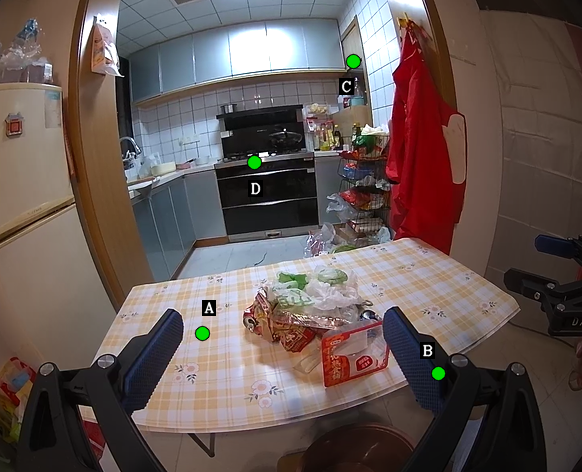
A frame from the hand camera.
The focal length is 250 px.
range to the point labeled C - 1.80 m
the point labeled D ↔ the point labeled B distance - 2.20 m
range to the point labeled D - 2.11 m
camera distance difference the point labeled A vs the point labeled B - 0.51 m
